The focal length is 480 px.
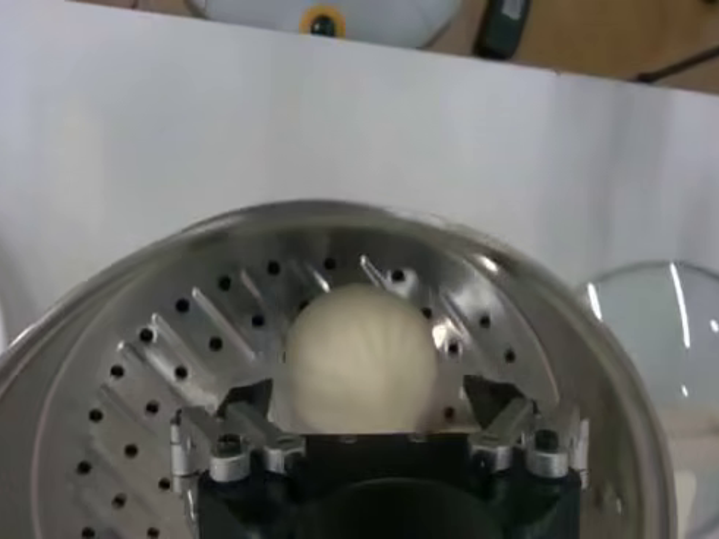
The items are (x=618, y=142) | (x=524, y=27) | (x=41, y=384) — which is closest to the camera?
(x=41, y=384)

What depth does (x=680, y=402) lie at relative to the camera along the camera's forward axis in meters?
0.45

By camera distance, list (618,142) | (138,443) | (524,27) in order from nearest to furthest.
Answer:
1. (138,443)
2. (618,142)
3. (524,27)

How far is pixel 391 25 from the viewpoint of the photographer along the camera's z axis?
33.30 inches

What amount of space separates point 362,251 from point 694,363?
1.282ft

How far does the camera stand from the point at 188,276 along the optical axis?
226 mm

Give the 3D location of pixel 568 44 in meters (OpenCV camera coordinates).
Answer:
(0.499, -0.535, 1.162)

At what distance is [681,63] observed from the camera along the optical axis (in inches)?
48.25

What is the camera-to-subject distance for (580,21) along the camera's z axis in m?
1.16

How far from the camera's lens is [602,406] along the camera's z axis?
223 millimetres

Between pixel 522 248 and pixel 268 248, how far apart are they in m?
0.26

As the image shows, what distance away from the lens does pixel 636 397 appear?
197mm

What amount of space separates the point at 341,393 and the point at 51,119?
295 mm

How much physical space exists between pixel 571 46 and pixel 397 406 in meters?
1.21

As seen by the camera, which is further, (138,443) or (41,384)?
(138,443)

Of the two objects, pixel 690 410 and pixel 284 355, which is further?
pixel 690 410

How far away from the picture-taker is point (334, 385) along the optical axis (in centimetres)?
21.8

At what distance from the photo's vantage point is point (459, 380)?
260 millimetres

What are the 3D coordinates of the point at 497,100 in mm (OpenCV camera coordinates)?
(114, -139, 403)

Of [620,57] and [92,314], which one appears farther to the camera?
[620,57]

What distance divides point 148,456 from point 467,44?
1083mm

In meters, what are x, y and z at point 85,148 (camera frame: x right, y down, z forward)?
(-0.200, -0.088, 0.347)

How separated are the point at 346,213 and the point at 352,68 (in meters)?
0.25
